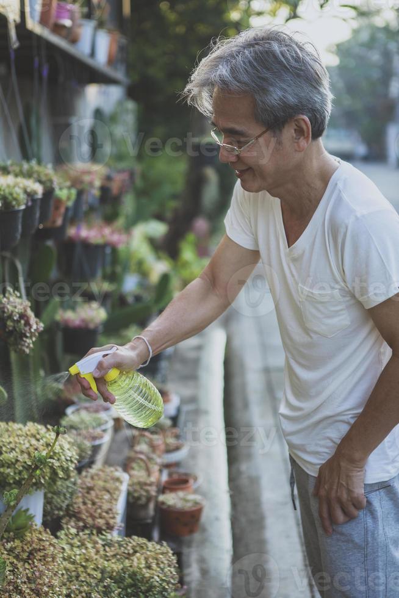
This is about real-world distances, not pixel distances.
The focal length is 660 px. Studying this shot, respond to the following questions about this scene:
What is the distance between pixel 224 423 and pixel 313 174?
3.46 metres

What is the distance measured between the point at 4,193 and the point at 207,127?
25.5 ft

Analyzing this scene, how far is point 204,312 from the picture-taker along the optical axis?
2.07m

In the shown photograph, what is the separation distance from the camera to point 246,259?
6.79ft

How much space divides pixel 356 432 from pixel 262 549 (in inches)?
65.0

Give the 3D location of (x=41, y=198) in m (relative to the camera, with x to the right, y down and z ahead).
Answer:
(-0.71, -0.45, 2.95)

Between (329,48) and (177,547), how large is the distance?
12.5 feet

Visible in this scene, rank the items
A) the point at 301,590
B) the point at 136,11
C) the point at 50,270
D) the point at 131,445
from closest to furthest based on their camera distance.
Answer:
1. the point at 301,590
2. the point at 50,270
3. the point at 131,445
4. the point at 136,11

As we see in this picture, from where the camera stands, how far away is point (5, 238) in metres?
2.44

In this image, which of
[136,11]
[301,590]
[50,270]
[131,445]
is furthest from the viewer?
[136,11]

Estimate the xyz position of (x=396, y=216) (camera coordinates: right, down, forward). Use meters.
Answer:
(0.47, -0.20, 1.57)

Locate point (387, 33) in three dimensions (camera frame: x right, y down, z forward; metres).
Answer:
(1.92, -2.70, 6.72)

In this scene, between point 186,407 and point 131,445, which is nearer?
point 131,445

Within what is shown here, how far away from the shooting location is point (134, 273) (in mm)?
7125

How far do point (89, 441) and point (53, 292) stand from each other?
58.2 inches

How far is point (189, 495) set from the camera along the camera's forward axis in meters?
3.27

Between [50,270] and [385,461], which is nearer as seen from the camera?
[385,461]

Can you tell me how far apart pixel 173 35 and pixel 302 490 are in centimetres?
963

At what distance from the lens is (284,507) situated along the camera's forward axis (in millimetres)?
3439

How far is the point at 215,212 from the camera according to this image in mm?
9977

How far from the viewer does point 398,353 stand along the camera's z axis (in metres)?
1.55

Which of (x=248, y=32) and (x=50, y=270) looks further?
(x=50, y=270)

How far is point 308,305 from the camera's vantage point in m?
1.71
